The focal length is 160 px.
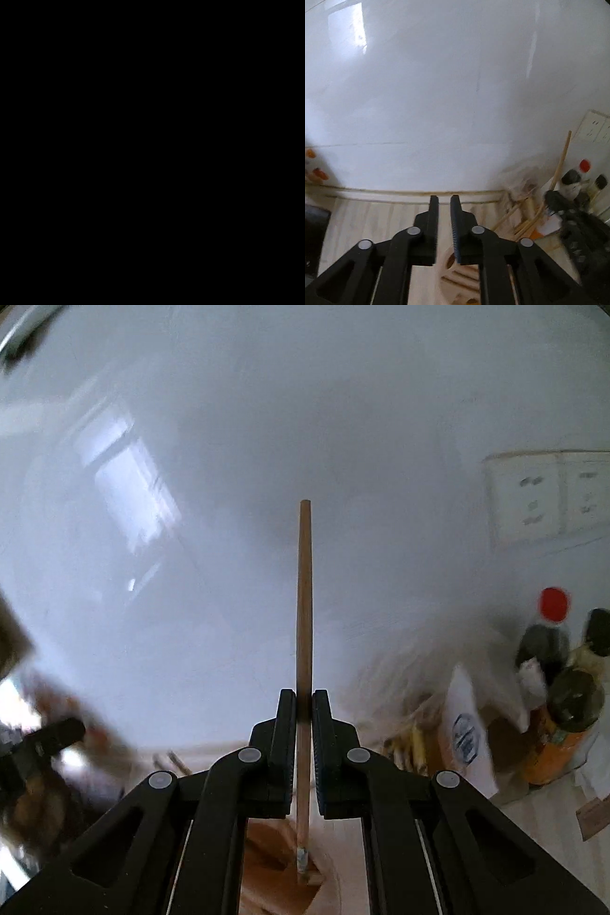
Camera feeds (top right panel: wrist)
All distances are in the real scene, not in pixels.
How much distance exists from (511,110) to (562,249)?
1.549 feet

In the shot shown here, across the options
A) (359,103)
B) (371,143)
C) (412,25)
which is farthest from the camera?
(371,143)

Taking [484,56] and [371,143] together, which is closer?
[484,56]

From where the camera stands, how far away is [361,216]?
1.329ft

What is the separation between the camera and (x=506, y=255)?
64 millimetres

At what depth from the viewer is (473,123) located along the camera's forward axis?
0.944ft

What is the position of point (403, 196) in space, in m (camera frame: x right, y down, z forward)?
(-0.160, 0.131, 0.440)

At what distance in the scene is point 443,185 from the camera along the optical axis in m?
0.43

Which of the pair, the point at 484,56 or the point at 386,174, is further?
the point at 386,174

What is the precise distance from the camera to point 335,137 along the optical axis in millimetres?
276

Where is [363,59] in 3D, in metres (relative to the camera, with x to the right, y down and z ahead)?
(-0.138, -0.145, 0.178)

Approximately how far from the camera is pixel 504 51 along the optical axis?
194 mm

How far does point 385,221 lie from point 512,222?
36.2 cm

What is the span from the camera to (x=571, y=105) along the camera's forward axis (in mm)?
258

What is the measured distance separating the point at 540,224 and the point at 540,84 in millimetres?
303

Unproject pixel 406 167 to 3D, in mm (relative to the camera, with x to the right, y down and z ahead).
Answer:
(-121, 35, 363)

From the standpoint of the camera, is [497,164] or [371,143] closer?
[371,143]

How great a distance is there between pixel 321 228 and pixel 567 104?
2.537ft

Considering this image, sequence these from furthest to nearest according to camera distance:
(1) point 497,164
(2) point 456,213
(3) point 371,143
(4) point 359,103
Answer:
(1) point 497,164 > (3) point 371,143 > (4) point 359,103 > (2) point 456,213

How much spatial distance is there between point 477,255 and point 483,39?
0.24 metres

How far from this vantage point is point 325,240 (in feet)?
1.03

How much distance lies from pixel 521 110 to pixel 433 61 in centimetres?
17.6

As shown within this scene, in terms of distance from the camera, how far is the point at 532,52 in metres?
0.19
